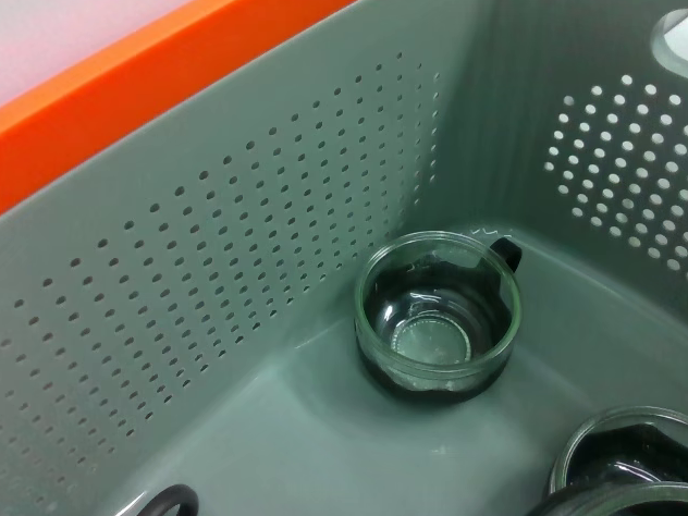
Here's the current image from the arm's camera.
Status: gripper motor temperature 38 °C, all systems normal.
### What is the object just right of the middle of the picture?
It is a clear glass cup with a dark holder and handle.

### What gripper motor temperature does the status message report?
38 °C

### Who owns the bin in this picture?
The photo can't tell us who owns it.

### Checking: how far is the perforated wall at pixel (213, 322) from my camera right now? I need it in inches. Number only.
10.9

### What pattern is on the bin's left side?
It has rows of small round holes.

